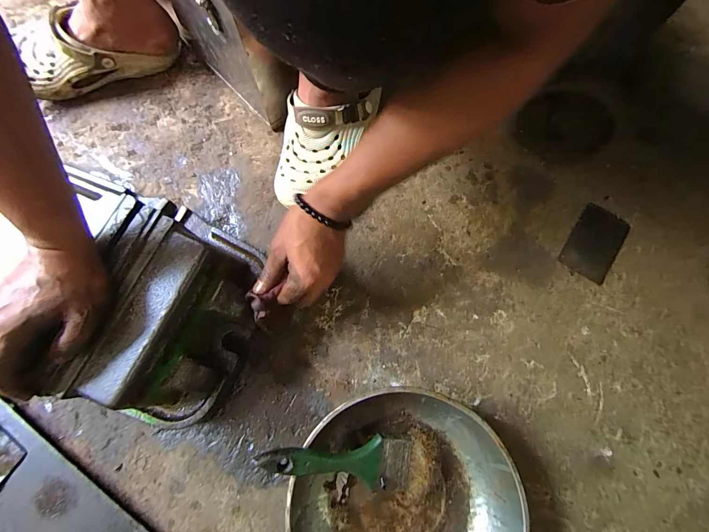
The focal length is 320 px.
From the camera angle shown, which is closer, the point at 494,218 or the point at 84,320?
the point at 84,320

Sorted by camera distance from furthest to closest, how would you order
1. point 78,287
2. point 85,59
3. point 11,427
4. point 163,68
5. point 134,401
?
point 163,68 > point 85,59 > point 11,427 > point 134,401 > point 78,287

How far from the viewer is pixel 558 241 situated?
0.489 metres

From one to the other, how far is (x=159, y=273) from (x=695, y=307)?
696mm

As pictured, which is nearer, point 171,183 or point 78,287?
point 78,287

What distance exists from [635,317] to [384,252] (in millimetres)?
363

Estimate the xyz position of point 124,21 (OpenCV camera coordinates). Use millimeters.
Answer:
(-327, -348, 459)

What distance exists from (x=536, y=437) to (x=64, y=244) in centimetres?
55.1

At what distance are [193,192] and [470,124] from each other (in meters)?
0.420

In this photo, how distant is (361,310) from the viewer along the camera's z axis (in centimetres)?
45.0

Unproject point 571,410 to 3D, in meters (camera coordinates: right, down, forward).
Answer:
(0.283, 0.190, 0.422)

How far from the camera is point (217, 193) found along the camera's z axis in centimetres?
49.7

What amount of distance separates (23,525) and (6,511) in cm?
2.7

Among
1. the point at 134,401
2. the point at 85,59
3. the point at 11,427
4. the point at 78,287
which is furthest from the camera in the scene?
the point at 85,59

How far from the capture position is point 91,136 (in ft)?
1.711

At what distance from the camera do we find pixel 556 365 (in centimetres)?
43.6

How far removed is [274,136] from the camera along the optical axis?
0.524m

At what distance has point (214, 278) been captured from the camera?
0.358 m

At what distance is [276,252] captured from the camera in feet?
1.102

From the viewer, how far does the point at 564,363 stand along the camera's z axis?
1.434 feet

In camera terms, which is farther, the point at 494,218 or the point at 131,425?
the point at 494,218

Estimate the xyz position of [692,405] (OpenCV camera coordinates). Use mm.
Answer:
(444, 183, 423)

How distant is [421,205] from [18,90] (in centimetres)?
43.1
